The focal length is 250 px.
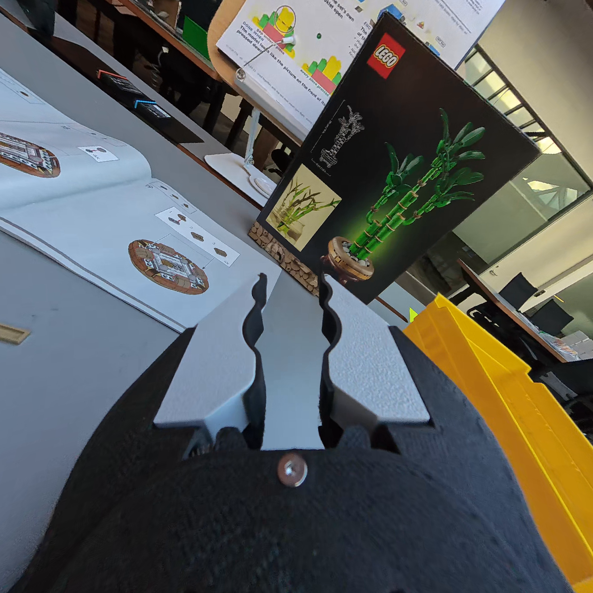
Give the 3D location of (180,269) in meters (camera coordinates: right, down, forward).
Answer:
(-0.109, -0.026, 0.235)

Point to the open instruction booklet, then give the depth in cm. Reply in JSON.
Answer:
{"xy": [96, 205], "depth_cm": 22.5}

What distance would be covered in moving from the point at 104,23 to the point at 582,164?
5.61 meters

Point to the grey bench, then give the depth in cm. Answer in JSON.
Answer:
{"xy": [80, 369], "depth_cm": 14.1}

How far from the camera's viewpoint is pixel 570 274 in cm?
394.2

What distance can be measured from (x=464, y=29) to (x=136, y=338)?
0.56 metres

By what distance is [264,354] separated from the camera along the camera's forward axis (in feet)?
0.75

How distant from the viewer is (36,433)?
0.380 ft

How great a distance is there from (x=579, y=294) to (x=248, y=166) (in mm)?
6021

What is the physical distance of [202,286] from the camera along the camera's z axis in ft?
0.78

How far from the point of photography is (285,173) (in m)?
0.30

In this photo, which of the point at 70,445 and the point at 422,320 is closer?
the point at 70,445

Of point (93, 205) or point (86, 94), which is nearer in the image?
point (93, 205)

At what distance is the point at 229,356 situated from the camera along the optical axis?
81mm

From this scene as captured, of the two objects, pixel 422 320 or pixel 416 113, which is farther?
pixel 422 320

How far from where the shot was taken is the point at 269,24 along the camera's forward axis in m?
0.34

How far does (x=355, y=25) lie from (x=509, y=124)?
0.894 ft

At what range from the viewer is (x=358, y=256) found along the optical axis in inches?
12.28

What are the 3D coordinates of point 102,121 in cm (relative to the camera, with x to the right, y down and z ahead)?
(-25.1, -22.6, 32.2)
